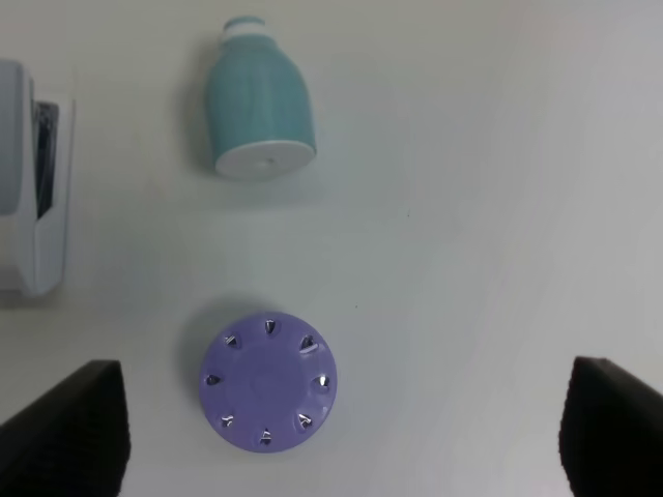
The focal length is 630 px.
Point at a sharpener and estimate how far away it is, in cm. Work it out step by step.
Pixel: (259, 104)
Endpoints: (204, 105), (307, 90)
Apparent size = √((307 - 204)² + (105 - 90)²) = 104 px
Real size ≈ 5.9 cm
Distance = focal length × real size / apparent size = 630 × 5.9 / 104 = 35.7 cm
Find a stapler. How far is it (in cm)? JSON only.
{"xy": [36, 198], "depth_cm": 39.3}
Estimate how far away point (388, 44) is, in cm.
45.5
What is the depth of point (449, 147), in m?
0.439
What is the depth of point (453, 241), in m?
0.425
